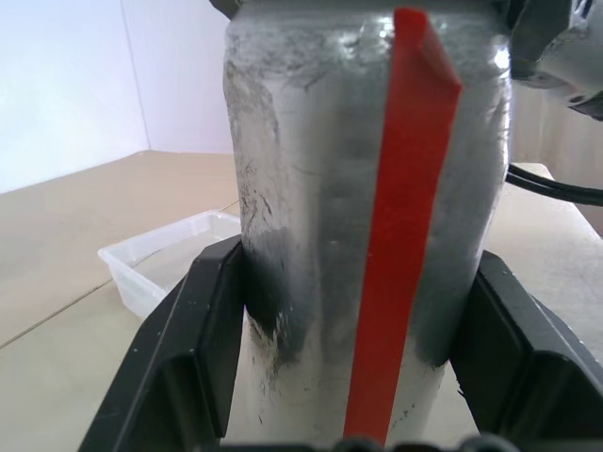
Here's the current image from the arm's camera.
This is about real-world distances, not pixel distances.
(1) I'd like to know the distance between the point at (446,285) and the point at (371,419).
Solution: 35 mm
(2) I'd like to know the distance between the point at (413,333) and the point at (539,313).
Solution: 22 mm
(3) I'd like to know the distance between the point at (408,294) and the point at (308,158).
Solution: 30 mm
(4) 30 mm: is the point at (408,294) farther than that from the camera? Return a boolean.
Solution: true
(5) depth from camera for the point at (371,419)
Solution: 79 mm
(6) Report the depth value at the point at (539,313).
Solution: 64 mm
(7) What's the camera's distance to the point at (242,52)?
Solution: 64 mm
